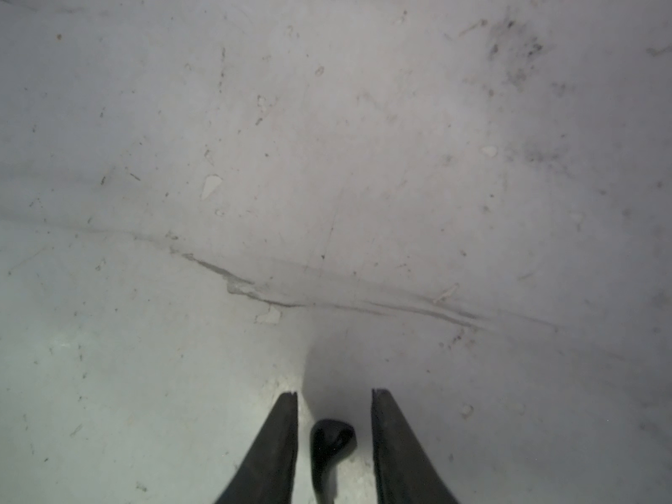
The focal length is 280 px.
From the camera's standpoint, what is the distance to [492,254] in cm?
9.8

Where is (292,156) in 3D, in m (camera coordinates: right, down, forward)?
(-0.017, -0.035, 0.109)

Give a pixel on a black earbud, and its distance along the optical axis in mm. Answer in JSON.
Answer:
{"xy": [332, 441], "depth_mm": 104}

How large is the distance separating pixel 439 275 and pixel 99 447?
15.6cm

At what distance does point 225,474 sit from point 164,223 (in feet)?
0.321

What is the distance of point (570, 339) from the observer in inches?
3.68

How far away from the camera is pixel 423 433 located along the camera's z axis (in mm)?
101

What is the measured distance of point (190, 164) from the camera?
11.6cm

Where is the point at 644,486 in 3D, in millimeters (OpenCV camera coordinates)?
(96, 68, 90)

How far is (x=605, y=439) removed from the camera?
9.2 cm

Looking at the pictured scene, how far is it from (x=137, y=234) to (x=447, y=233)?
12.6 cm

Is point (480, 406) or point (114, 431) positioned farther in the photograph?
point (114, 431)

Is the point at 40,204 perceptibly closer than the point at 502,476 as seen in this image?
No

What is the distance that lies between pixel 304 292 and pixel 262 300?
0.056 feet

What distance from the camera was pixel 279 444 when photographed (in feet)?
0.235

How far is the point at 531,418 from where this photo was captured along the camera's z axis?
0.096 meters

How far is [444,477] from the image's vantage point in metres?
0.100

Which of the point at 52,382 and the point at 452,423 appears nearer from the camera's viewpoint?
the point at 452,423
